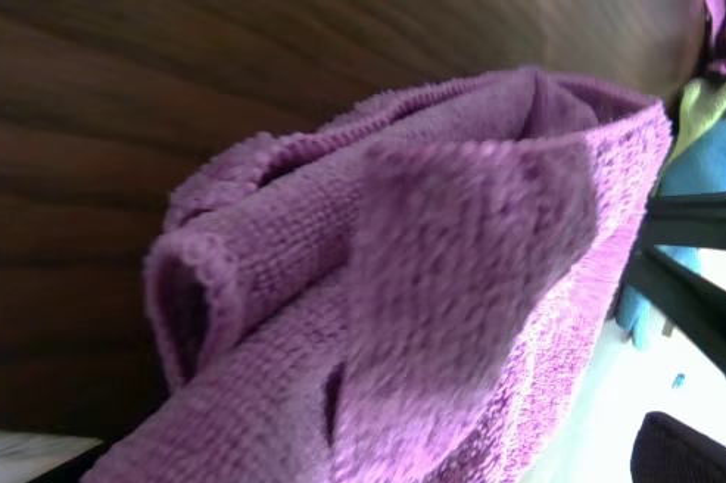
The Euclidean distance from the gripper fingertips to the blue cloth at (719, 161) is four hundred twelve millimetres.
